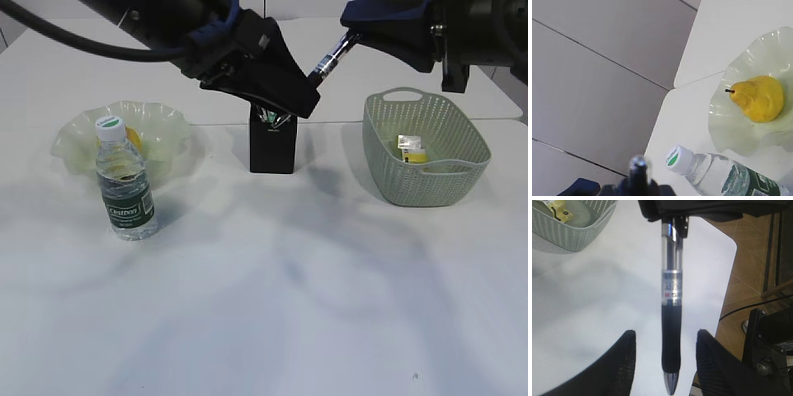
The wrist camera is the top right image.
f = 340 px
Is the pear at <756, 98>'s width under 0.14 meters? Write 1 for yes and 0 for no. 1
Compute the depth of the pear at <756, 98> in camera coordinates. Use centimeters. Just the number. 51.9
